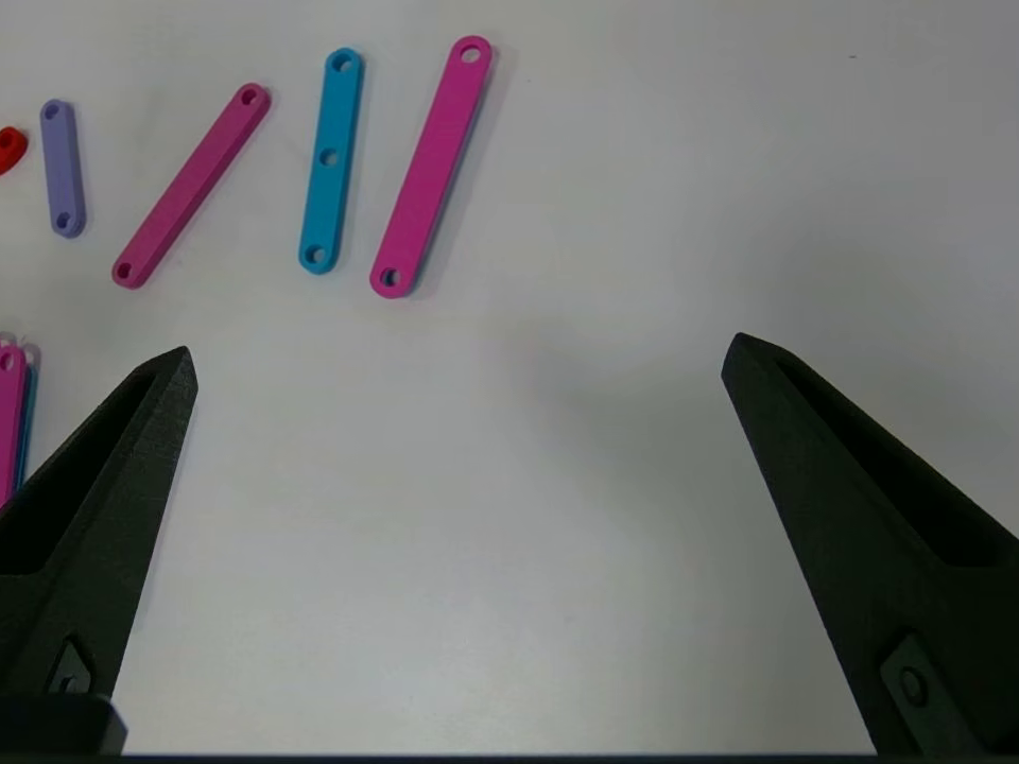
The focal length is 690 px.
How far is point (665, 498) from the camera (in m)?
0.276
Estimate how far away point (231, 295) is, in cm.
35.1
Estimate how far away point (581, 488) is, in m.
0.286
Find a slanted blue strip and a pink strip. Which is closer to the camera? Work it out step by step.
Slanted blue strip: at (55, 115), depth ≈ 39.9 cm
Pink strip: at (235, 125), depth ≈ 36.0 cm
Comparison: 36.0 < 39.9
Closer: pink strip
